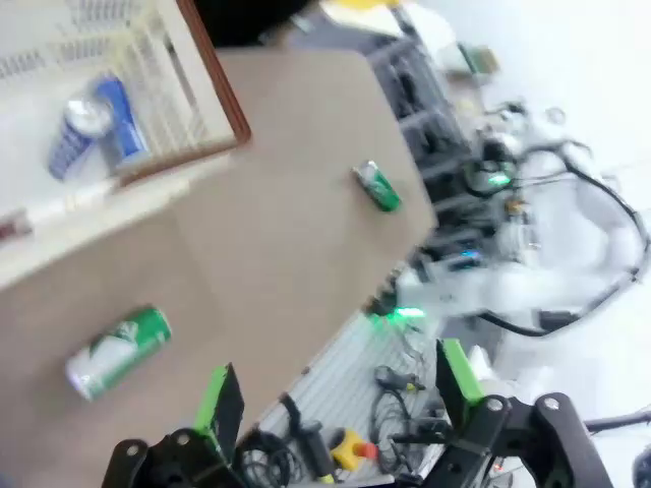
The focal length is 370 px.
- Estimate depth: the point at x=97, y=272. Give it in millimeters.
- 389 mm
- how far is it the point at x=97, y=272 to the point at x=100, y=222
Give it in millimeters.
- 98 mm
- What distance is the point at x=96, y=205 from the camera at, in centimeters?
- 24.7 cm
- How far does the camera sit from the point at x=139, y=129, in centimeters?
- 42.1 cm
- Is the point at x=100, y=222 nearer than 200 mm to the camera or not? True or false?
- false
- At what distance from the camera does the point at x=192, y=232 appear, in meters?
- 0.508 m
